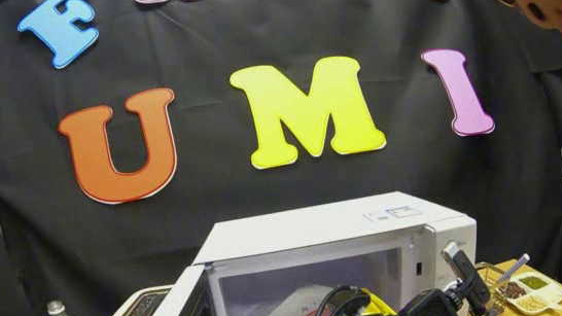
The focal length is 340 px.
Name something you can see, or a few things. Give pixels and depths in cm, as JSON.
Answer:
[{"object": "white appliance", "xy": [136, 315], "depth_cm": 40.2}, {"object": "white microwave oven", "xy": [362, 244], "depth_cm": 40.9}]

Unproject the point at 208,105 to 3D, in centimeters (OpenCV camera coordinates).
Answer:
(-16.9, -15.1, 79.3)

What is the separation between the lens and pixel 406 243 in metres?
0.41

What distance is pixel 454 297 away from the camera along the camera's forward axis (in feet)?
0.96

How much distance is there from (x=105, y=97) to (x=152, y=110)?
134mm

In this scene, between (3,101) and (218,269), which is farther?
(3,101)

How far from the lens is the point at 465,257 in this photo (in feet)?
1.06

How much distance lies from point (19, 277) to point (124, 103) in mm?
595

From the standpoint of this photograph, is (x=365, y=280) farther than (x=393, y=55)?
No

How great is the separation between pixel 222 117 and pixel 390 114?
0.44m

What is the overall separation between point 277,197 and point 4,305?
767mm

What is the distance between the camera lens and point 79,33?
750 millimetres

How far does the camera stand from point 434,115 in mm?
845

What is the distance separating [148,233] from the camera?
2.331 ft

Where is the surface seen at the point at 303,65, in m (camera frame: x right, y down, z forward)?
(0.069, -0.277, 0.841)

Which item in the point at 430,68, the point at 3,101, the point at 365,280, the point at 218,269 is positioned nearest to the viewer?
the point at 218,269

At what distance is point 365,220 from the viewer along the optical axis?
1.588 feet

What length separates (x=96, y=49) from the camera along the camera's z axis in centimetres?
75.6
